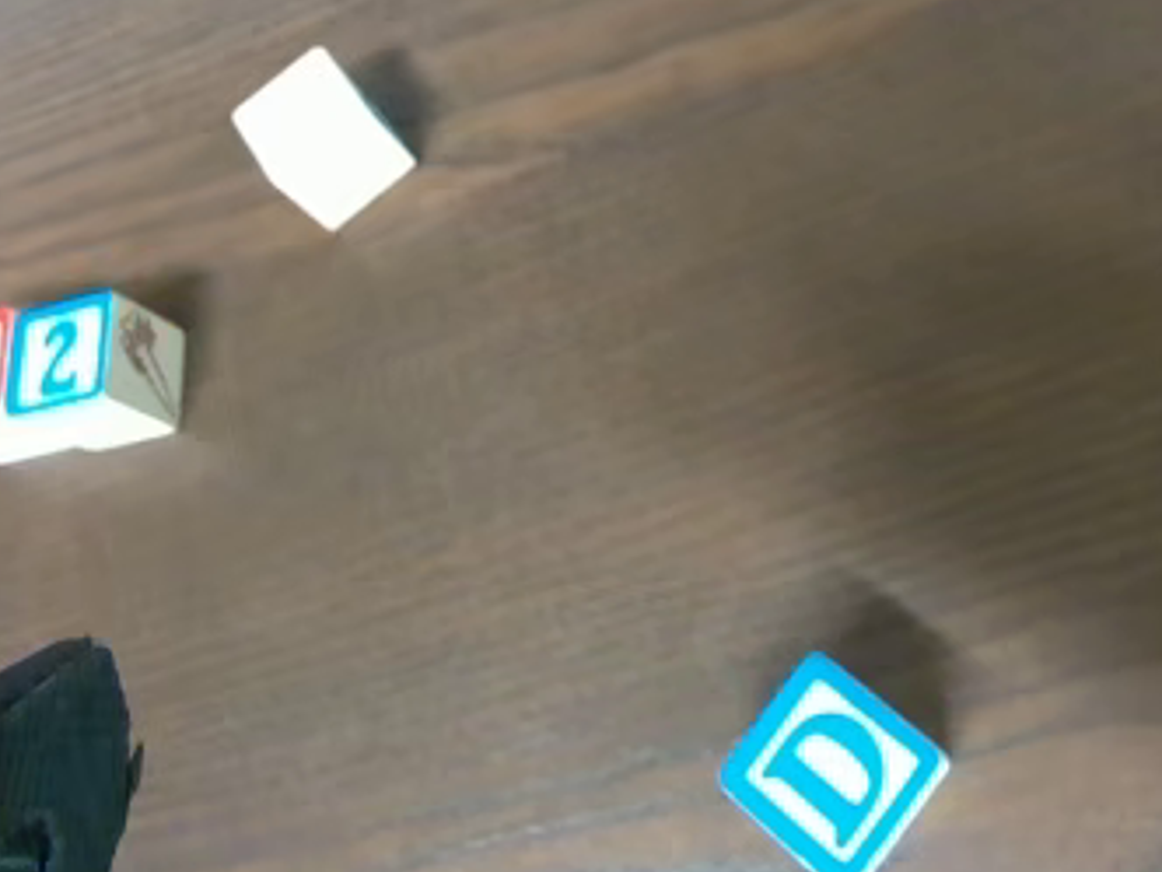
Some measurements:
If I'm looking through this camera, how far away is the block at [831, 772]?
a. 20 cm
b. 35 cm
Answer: a
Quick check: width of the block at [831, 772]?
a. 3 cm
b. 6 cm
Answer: a
